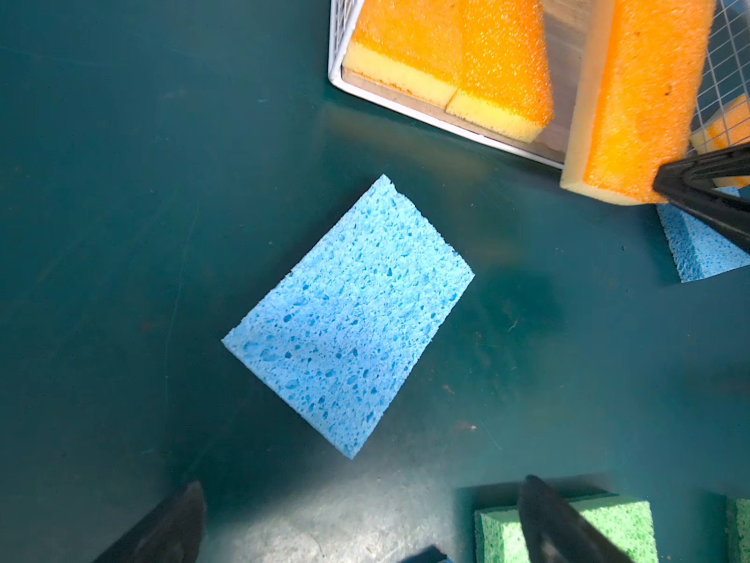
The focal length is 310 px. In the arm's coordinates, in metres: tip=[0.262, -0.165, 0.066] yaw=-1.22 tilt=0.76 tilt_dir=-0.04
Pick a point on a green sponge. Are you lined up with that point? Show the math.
Green sponge: pixel (618, 517)
Going straight down, the gripper lands at: (313, 458)
Offset right in the image ≈ 0.176 m
Offset up in the image ≈ -0.038 m
Image right, in the arm's axes = (cos(yaw), sin(yaw)) = (cos(-1.22), sin(-1.22)) = (0.344, -0.939)
Image up, in the arm's axes = (-sin(yaw), cos(yaw)) = (0.939, 0.344)
Move = offset right * image right + offset up * image up = 0.176 * (0.344, -0.939) + (-0.038) * (0.939, 0.344) = (0.025, -0.178) m
Goal = tip + move = (0.262, -0.165) + (0.025, -0.178) = (0.287, -0.343) m
Length of the move = sqrt(0.025^2 + (-0.178)^2) = 0.180 m
Lined up (within 0.02 m)? 0.180 >= 0.02, so no
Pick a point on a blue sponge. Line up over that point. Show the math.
Blue sponge: pixel (334, 338)
Going straight down, the gripper lands at: (313, 458)
Offset right in the image ≈ 0.005 m
Offset up in the image ≈ 0.051 m
Image right, in the arm's axes = (cos(yaw), sin(yaw)) = (cos(-1.22), sin(-1.22)) = (0.344, -0.939)
Image up, in the arm's axes = (-sin(yaw), cos(yaw)) = (0.939, 0.344)
Move = offset right * image right + offset up * image up = 0.005 * (0.344, -0.939) + 0.051 * (0.939, 0.344) = (0.050, 0.013) m
Goal = tip + move = (0.262, -0.165) + (0.050, 0.013) = (0.312, -0.152) m
Length of the move = sqrt(0.050^2 + 0.013^2) = 0.052 m
Lined up to begin with (within 0.02 m)? 0.052 >= 0.02, so no
